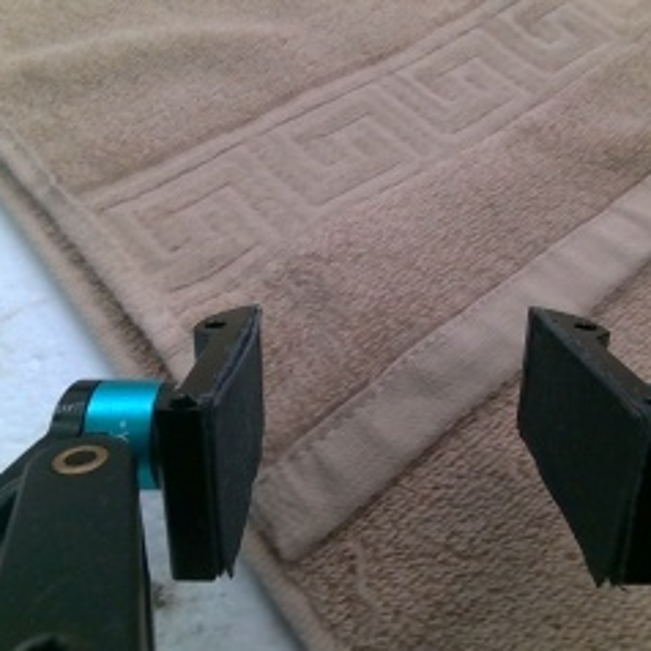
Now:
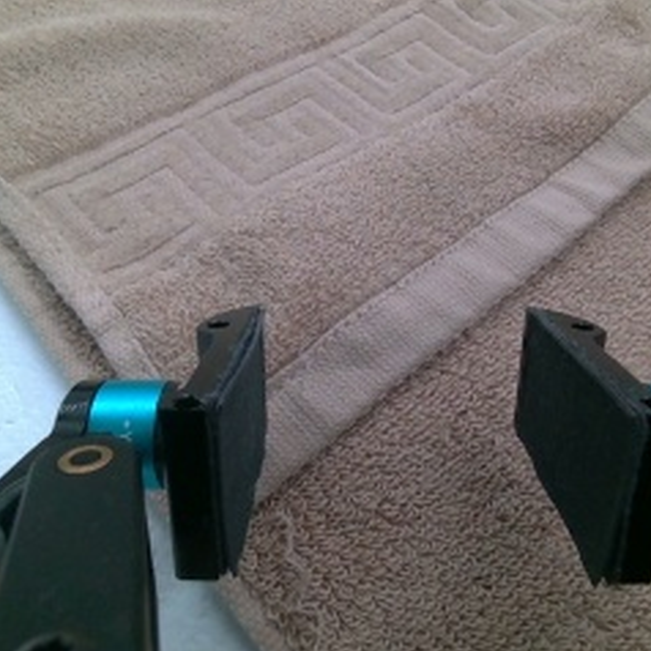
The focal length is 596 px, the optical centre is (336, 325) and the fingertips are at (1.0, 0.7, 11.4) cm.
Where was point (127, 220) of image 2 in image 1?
[191, 239]
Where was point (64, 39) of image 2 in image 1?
[126, 52]
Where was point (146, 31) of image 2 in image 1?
[206, 45]
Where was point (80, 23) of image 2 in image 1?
[141, 35]
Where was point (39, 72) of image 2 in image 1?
[102, 86]
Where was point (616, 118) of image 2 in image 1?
out of view
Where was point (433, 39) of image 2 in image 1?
[491, 56]
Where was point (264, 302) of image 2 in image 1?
[332, 328]
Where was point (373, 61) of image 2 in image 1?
[431, 78]
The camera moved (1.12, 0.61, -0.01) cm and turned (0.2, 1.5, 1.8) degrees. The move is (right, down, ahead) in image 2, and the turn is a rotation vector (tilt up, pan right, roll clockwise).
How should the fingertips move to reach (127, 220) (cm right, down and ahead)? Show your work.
Match in image 1: (191, 239)
Lens distortion: small
Without the rotation = (191, 239) rotated by (-0.2, -1.5, -1.8) degrees = (172, 245)
Disparity in x = 172 - 127 = 45 px
Pixels from centre = 172 - 336 = -164 px
Depth = (focal length * move right - pixels from centre * move ahead) / disparity = (596 * 1.12 - (-164) * (-0.01)) / 45 = (667.52 - 1.64) / 45 = 665.88 / 45 = 14.8 cm
Right of the camera = (x - centre x) * depth / focal length = (127 - 336) * 14.8 / 596 = -5.2 cm
Down from the camera = (y - centre y) * depth / focal length = (220 - 325) * 14.8 / 596 = -2.6 cm
From the fingertips = (right, down, depth) - fingertips = (-5.2, -2.6, 14.8) - (1.0, 0.7, 11.4) = (-6.2, -3.3, 3.4) cm
Would closing now pinch that exact spot? no
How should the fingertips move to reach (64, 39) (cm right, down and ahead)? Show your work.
Match in image 1: (126, 52)
Lens distortion: small
Without the rotation = (126, 52) rotated by (-0.2, -1.5, -1.8) degrees = (100, 59)
Disparity in x = 100 - 64 = 36 px
Pixels from centre = 100 - 336 = -236 px
Depth = (focal length * move right - pixels from centre * move ahead) / disparity = (596 * 1.12 - (-236) * (-0.01)) / 36 = (667.52 - 2.36) / 36 = 665.16 / 36 = 18.5 cm
Right of the camera ~ -8.6 cm
Down from the camera ~ -9.0 cm
From the fingertips = (right, down, depth) - fingertips = (-8.6, -9.0, 18.5) - (1.0, 0.7, 11.4) = (-9.6, -9.7, 7.1) cm
Would closing now pinch that exact spot? no
